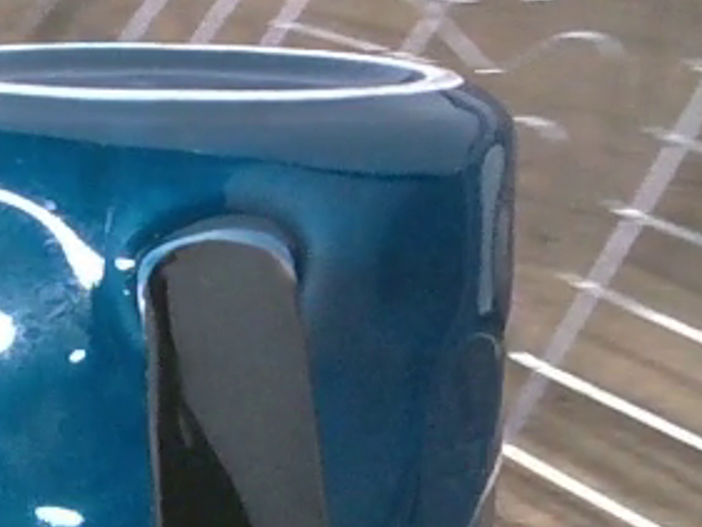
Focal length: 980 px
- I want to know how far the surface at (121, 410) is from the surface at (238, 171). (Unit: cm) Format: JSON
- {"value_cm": 2.4}
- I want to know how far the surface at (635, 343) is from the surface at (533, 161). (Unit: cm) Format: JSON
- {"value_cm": 8.3}
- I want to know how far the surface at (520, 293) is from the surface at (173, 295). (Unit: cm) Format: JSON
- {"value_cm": 29.6}
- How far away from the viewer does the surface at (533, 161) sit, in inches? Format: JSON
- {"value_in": 15.1}
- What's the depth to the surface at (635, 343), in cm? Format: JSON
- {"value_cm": 34.3}
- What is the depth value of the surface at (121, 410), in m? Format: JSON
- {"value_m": 0.086}
